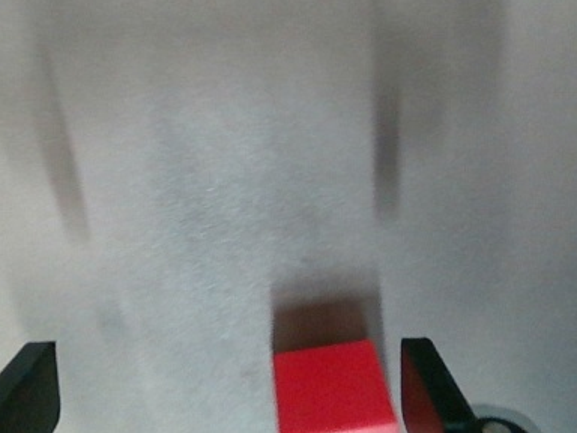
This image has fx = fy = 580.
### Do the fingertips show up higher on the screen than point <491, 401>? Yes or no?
yes

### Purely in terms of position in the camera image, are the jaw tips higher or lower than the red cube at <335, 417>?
higher

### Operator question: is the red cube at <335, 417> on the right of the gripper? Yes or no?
yes

